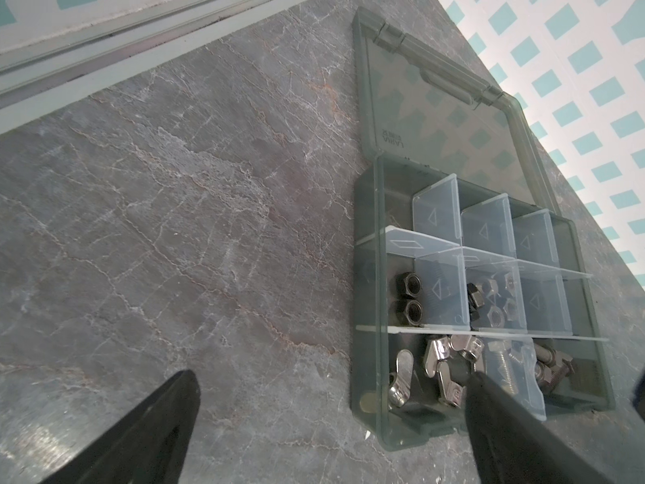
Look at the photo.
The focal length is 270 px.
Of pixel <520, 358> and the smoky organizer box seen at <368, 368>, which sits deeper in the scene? Pixel <520, 358> lies farther out.
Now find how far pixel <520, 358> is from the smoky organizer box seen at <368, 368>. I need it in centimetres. It comes to 15.0 cm.
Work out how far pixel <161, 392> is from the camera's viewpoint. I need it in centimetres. The camera is 8.6 cm from pixel <161, 392>.
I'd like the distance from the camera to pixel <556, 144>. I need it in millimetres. 471 mm, roughly.
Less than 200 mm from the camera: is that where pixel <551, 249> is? no
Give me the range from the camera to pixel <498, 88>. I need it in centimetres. Somewhere near 39.8 cm.
